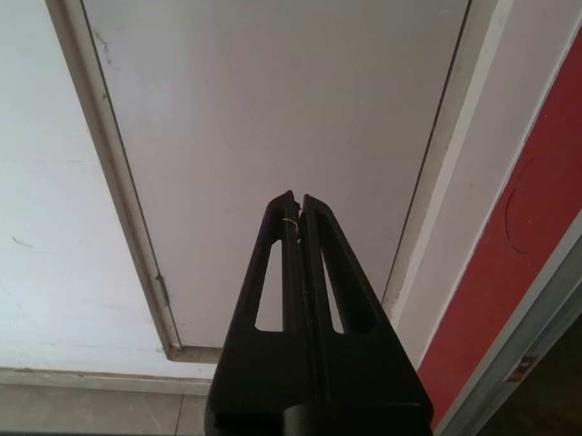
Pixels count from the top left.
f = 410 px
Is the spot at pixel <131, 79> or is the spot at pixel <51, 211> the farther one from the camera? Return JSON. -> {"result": "spot at pixel <51, 211>"}
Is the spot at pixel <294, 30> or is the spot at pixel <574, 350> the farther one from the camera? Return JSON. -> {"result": "spot at pixel <574, 350>"}
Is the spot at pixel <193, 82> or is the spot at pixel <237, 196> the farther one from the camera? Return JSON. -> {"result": "spot at pixel <237, 196>"}
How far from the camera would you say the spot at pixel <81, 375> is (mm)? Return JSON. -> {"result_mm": 1154}
